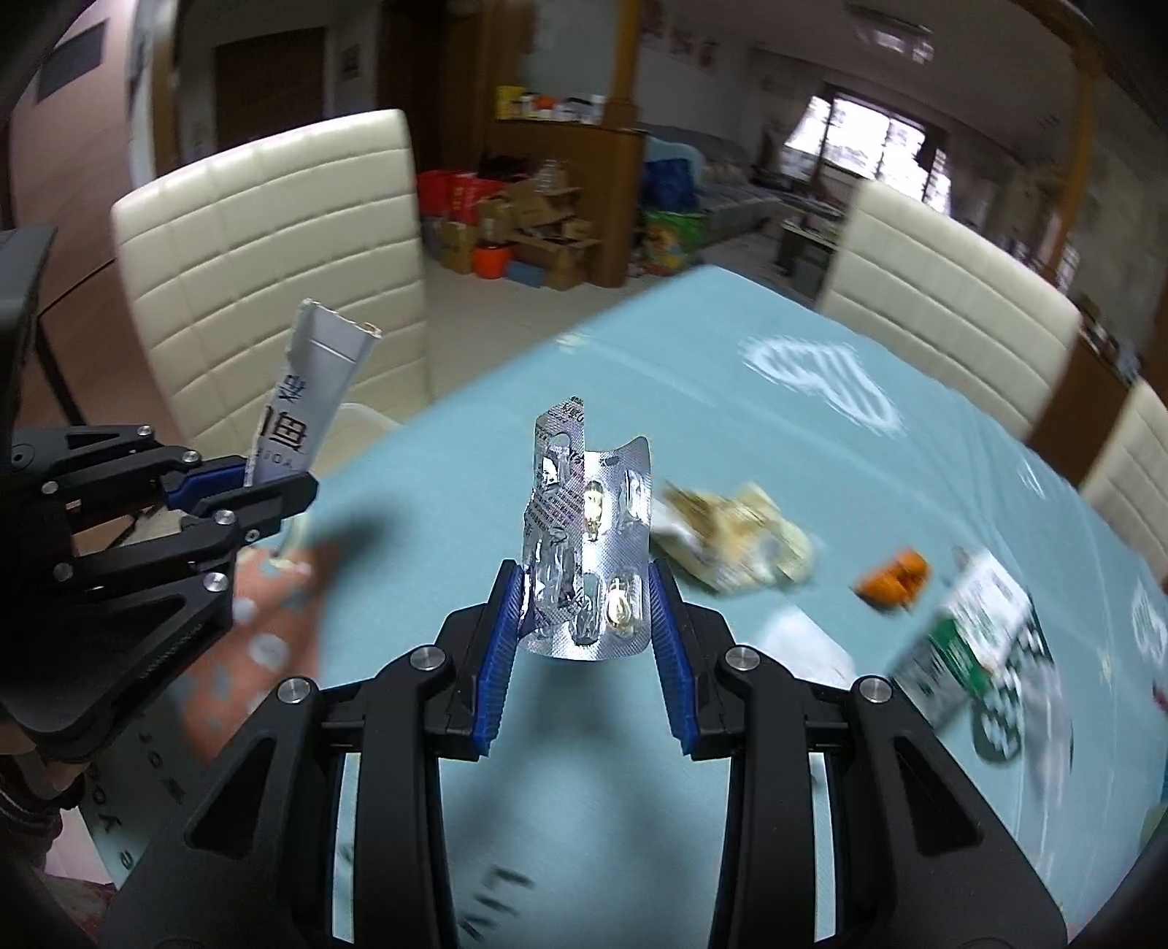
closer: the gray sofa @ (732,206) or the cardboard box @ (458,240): The cardboard box
